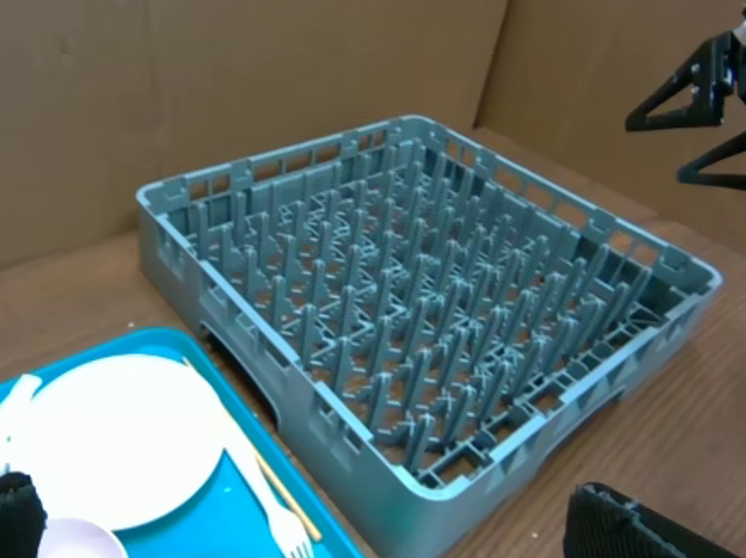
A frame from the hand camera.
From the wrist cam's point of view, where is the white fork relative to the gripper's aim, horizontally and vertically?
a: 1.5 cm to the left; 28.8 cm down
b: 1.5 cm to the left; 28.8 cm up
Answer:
a
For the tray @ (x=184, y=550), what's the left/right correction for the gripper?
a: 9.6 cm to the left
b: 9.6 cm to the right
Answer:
a
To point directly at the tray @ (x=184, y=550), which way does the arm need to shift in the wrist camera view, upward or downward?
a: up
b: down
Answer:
b
